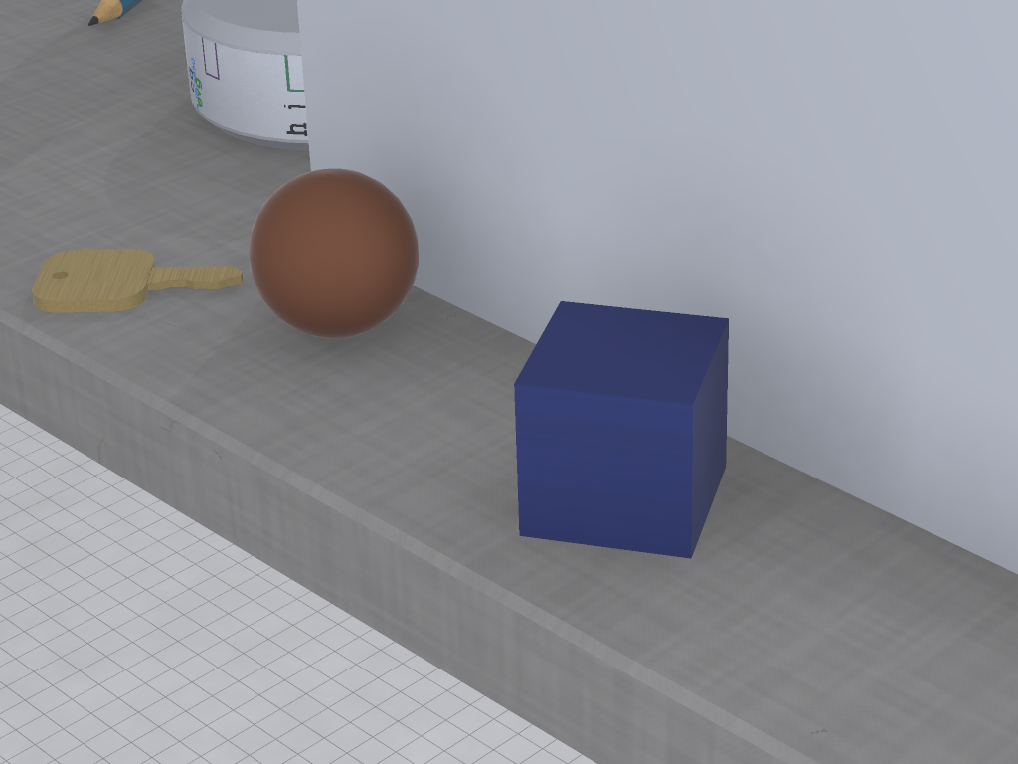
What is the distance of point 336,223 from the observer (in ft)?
1.65

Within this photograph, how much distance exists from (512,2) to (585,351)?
8.7 cm

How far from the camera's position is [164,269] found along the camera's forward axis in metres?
0.56

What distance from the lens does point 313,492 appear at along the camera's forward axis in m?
0.47

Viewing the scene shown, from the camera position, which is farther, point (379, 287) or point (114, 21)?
point (114, 21)

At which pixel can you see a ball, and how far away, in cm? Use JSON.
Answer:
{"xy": [333, 254], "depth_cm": 50.1}

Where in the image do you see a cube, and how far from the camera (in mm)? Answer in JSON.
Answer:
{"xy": [622, 428], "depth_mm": 431}

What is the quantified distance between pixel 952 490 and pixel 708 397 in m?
0.05

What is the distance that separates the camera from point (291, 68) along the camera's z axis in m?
0.61

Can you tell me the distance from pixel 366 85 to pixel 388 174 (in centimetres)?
2.2

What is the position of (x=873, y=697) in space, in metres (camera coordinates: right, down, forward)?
(0.066, 0.057, 0.401)

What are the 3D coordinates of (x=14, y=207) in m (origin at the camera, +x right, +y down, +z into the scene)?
(-0.133, -0.047, 0.596)

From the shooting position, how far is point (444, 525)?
17.90 inches

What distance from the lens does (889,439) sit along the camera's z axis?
446 mm

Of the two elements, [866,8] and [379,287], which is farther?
[379,287]

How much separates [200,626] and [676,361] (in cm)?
161.4

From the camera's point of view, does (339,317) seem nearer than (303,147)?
Yes

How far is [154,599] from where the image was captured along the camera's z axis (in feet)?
6.71

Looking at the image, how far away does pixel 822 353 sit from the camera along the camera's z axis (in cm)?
45.1
